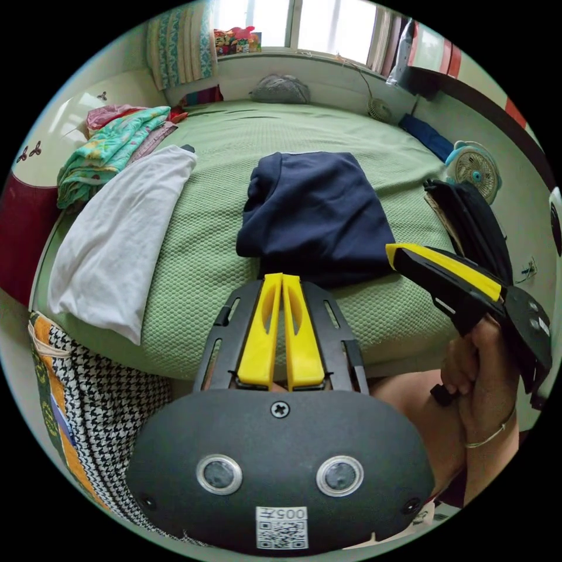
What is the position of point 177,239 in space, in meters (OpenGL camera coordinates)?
(-0.185, 0.078, -0.244)

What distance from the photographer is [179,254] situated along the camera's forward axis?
24.2 centimetres

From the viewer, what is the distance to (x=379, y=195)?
31.6 centimetres

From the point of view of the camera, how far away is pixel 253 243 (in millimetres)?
206

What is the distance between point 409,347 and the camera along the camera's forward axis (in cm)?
24.0

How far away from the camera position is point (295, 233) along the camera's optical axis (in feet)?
0.704

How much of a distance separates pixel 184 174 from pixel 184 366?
36.1 centimetres

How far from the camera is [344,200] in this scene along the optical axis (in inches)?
9.80

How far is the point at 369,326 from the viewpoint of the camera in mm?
221

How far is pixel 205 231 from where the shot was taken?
253 mm

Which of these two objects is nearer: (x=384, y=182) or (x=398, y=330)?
(x=398, y=330)

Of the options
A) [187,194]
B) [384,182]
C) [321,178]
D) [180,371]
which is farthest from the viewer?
[384,182]

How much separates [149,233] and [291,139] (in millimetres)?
486

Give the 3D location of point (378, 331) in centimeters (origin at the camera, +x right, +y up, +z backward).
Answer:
(14.3, -7.1, -22.0)

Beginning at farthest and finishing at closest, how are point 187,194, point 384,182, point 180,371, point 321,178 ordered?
1. point 384,182
2. point 187,194
3. point 321,178
4. point 180,371

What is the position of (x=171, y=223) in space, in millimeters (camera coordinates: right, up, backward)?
(-210, 114, -252)

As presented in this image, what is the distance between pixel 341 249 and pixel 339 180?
0.147 metres

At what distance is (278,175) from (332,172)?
0.346 feet

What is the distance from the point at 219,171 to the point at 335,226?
28.5 centimetres

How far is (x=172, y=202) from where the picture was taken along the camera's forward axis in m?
0.235

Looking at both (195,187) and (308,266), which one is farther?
(195,187)

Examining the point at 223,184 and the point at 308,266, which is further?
the point at 223,184

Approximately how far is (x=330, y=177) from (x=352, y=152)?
29.9 centimetres
